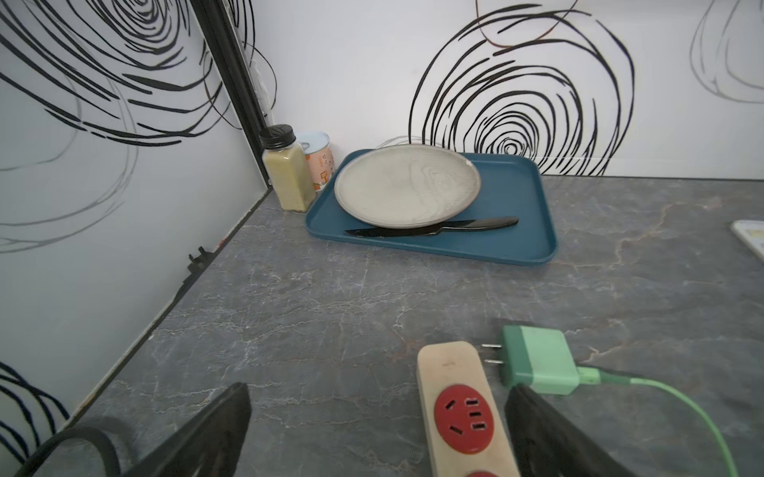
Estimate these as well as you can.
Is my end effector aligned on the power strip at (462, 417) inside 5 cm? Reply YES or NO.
NO

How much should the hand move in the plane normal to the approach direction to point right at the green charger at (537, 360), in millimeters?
115 mm right, then 72 mm down

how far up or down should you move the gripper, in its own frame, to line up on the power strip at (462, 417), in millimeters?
82 mm down

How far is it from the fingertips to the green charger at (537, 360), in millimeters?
approx. 155 mm

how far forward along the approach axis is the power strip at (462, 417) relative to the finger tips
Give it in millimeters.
approx. 42 mm

